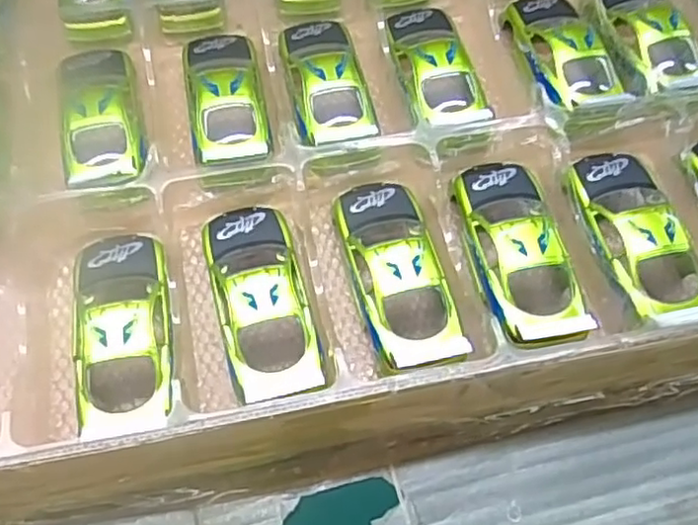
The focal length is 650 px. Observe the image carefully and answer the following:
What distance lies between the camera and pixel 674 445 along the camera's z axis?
0.354 metres

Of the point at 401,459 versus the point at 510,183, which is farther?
the point at 510,183

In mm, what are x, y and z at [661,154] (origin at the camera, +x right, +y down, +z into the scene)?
(202, -69, 427)

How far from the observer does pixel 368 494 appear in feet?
1.106

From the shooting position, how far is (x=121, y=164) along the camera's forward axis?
39.4 centimetres

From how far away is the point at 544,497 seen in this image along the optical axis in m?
0.339

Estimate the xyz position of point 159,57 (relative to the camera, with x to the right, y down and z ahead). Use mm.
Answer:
(-140, -150, 478)

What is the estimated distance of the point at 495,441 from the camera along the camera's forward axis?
13.96 inches

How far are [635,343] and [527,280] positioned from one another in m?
0.081

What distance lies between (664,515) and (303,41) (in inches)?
14.56

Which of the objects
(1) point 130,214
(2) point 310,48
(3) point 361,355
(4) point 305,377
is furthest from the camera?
(2) point 310,48

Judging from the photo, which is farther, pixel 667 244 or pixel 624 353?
pixel 667 244

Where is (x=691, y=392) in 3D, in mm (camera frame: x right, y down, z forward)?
(194, 74, 369)

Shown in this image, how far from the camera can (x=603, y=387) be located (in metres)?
0.353

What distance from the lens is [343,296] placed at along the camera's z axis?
38.9 cm

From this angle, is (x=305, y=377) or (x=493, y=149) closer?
(x=305, y=377)

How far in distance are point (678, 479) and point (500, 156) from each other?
0.729ft

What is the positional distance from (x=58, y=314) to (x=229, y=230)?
0.363ft

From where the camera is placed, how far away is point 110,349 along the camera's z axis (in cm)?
32.5

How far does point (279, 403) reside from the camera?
0.307 m

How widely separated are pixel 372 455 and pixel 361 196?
6.02 inches

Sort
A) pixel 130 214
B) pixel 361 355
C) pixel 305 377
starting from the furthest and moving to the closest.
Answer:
pixel 130 214
pixel 361 355
pixel 305 377

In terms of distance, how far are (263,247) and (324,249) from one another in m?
0.043
